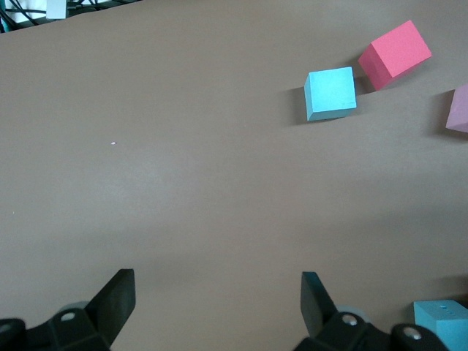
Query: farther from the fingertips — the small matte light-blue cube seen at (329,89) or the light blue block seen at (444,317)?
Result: the light blue block
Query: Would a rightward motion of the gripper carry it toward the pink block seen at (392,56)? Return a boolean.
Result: true
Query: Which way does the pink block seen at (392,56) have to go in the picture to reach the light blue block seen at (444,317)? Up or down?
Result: down
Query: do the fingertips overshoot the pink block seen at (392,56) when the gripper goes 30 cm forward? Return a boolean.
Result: true
